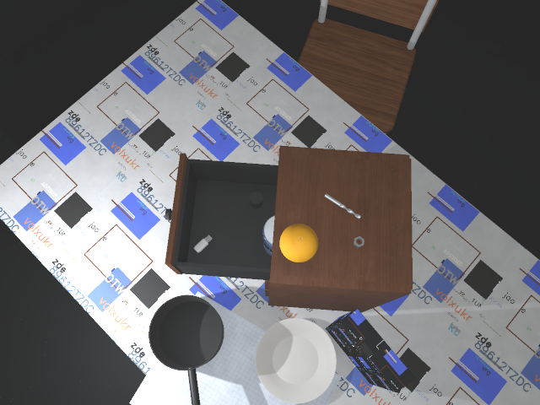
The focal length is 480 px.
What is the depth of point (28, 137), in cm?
232.6
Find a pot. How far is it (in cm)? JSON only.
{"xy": [186, 336], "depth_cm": 141.6}
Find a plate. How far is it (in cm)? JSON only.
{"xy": [295, 360], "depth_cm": 139.8}
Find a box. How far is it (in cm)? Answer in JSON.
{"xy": [369, 352], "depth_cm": 111.6}
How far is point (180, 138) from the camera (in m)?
1.607
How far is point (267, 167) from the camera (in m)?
1.079
